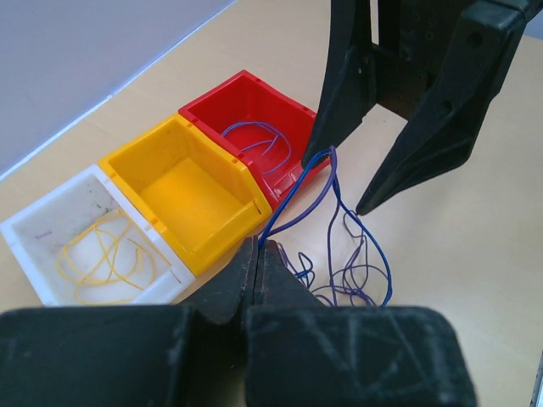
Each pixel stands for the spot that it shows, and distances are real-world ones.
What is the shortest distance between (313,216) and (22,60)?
0.451 m

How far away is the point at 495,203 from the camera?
1.428 ft

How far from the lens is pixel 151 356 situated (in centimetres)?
3.1

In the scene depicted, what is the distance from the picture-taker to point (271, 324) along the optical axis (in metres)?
0.033

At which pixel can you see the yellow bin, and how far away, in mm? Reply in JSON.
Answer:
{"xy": [140, 147], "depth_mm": 418}

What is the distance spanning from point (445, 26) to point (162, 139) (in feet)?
1.174

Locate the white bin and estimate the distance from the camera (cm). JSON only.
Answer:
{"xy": [34, 220], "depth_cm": 37.1}

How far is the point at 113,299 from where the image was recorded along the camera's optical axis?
383mm

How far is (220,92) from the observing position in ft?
1.520

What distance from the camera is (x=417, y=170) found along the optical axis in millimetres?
212

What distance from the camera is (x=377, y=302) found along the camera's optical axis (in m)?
0.375

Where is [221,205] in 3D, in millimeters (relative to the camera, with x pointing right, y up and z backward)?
(-71, 4, -447)

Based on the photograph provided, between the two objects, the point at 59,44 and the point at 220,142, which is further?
the point at 59,44

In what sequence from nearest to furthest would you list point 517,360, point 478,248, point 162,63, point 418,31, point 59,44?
point 418,31 < point 517,360 < point 478,248 < point 59,44 < point 162,63

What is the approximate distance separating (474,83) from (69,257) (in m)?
0.451

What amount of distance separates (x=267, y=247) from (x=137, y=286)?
31.7 cm

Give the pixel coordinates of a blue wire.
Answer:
[284, 202]

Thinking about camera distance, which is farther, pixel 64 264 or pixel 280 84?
pixel 280 84

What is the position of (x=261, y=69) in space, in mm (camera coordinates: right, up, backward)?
(-22, 251, -601)

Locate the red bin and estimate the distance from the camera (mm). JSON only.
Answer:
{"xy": [216, 97], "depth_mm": 463}

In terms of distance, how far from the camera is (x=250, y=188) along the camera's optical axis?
391mm
